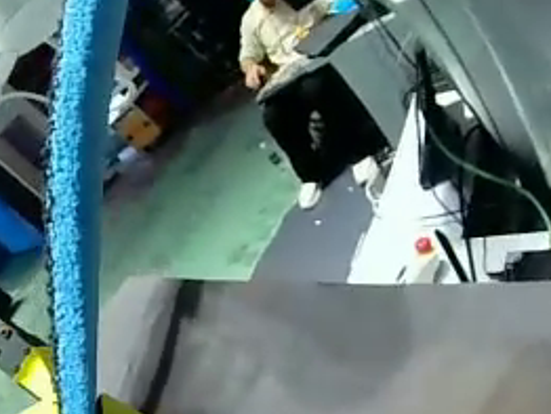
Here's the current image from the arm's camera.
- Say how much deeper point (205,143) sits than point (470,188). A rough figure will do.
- Around 140 inches
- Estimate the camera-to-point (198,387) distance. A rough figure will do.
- Around 19 inches
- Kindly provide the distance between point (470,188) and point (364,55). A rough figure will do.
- Around 19 inches
